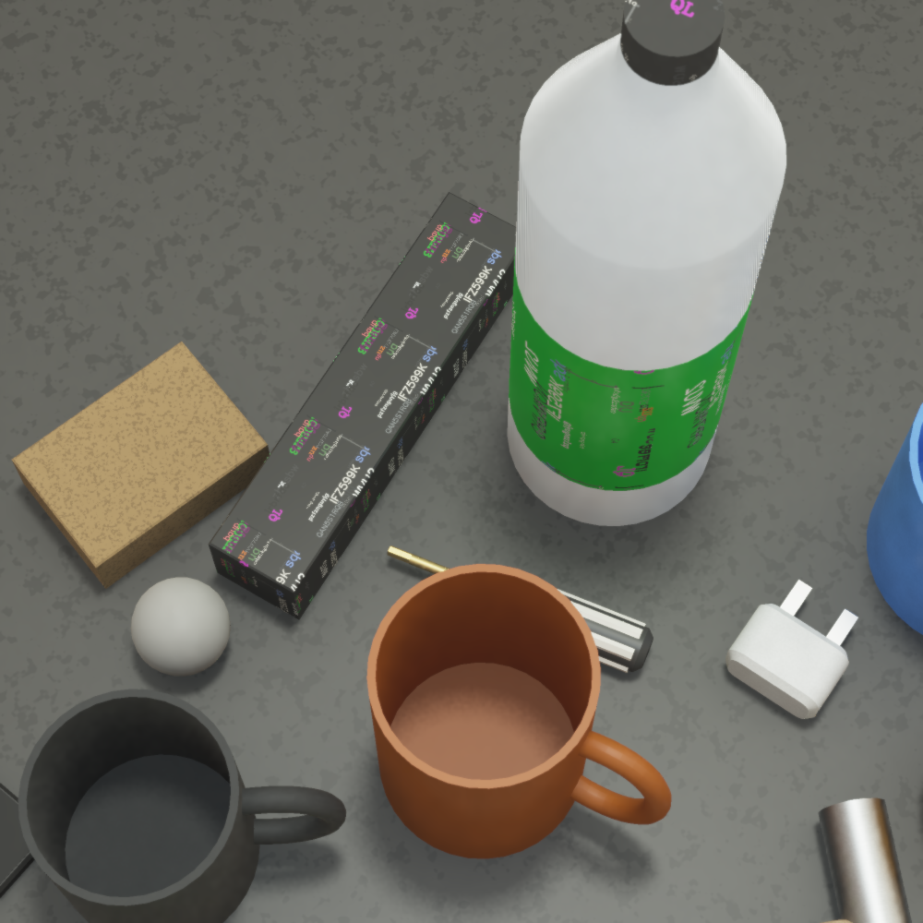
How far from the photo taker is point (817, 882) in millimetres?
855

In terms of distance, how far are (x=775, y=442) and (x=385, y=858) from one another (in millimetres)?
243

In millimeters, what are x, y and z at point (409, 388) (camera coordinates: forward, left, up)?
(898, 22, 30)

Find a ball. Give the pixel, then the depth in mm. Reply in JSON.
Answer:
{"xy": [180, 627], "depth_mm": 855}

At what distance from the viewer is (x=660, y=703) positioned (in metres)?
0.88

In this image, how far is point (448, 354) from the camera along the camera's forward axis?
90.4 centimetres

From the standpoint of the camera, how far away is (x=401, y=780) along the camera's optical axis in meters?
0.79

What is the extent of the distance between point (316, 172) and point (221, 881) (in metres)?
0.34

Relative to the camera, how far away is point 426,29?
100.8cm

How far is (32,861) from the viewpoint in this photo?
85.6cm

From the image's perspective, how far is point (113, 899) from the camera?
2.516 feet

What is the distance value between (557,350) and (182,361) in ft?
0.66

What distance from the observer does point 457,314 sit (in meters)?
0.91

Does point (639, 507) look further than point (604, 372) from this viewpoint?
Yes

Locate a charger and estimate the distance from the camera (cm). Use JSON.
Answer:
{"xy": [790, 655], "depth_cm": 86.5}

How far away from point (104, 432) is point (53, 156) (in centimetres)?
15.5

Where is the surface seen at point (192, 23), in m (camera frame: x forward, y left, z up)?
(1.009, 0.125, 0.204)

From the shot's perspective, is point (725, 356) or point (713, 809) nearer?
point (725, 356)

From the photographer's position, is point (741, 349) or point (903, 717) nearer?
point (903, 717)
